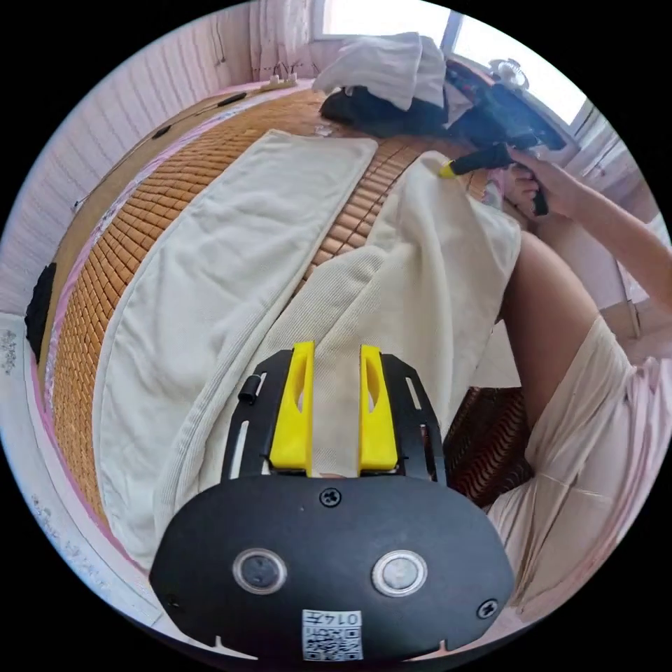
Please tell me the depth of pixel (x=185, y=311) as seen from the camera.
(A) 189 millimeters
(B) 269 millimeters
A
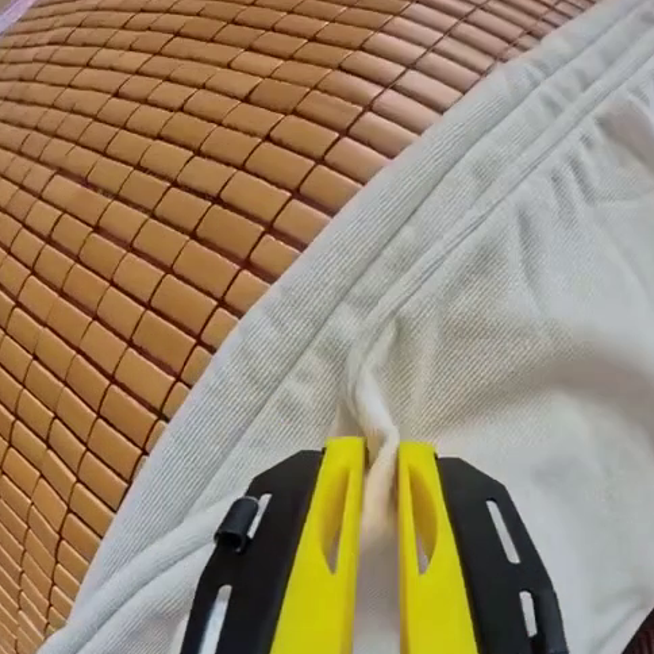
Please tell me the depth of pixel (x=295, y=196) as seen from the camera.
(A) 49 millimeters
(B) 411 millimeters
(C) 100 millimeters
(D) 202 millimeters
D
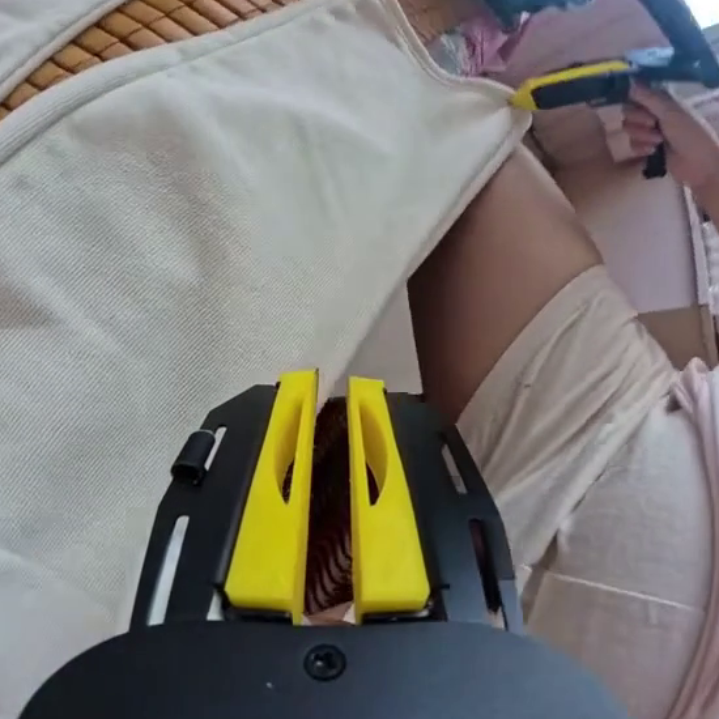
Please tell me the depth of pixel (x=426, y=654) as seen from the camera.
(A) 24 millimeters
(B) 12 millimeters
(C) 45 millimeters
C
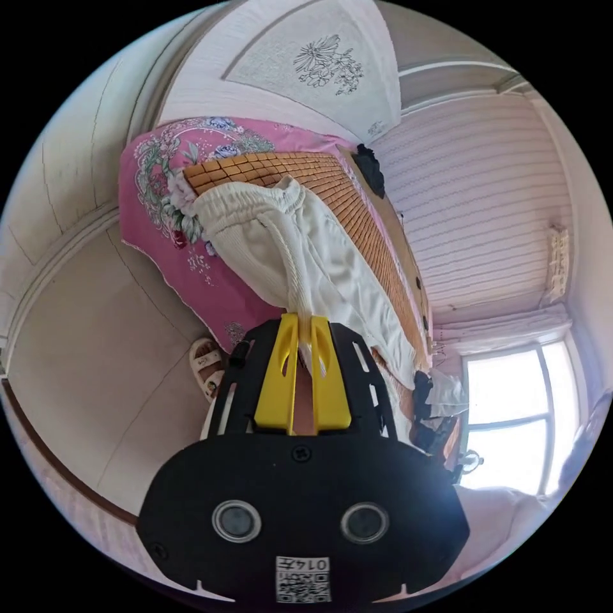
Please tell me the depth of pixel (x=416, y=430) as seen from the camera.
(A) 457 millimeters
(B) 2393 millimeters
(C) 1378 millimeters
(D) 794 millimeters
D
